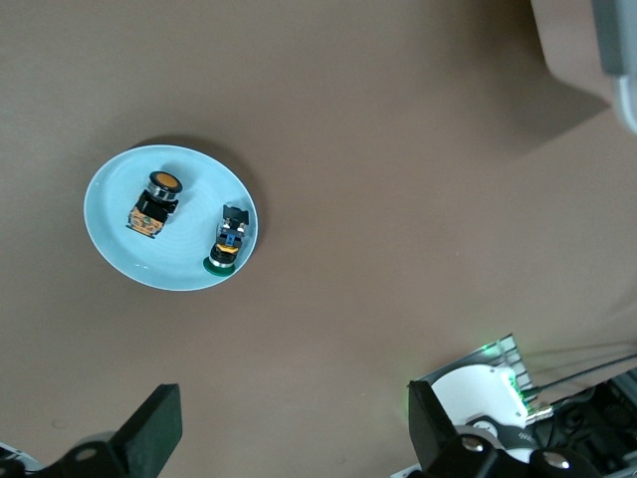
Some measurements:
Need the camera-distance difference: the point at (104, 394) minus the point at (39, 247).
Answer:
137 millimeters
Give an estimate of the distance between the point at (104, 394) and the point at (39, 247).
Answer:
264 millimeters
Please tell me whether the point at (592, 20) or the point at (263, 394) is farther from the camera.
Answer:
the point at (263, 394)
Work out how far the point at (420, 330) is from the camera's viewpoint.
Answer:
601 millimeters
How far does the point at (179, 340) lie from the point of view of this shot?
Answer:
547 millimeters
